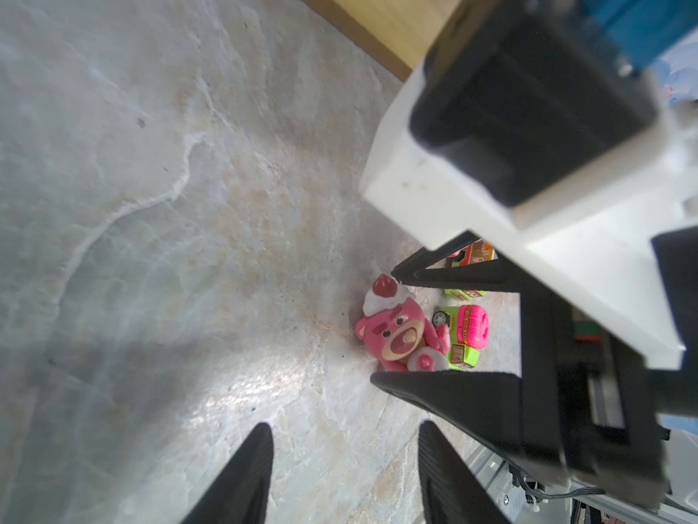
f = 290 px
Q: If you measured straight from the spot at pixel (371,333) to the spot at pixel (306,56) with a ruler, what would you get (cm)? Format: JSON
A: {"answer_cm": 13.5}
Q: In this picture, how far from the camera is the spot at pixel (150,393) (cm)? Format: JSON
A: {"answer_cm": 10.0}
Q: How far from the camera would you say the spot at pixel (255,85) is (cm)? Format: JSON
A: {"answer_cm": 12.8}
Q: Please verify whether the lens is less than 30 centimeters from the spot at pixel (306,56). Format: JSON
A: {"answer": true}
